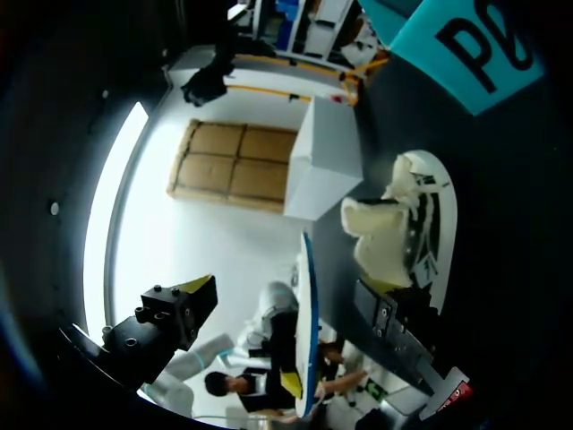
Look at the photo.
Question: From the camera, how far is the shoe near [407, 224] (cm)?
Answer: Approx. 16.7 centimetres.

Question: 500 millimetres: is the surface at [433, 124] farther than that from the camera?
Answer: Nope.

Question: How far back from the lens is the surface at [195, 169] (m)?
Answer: Approx. 1.524 metres.

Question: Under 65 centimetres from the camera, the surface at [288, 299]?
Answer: Yep.

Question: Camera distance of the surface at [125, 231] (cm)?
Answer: Approx. 139.2 centimetres.

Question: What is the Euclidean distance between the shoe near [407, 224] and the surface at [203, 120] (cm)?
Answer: Approx. 203.3 centimetres.

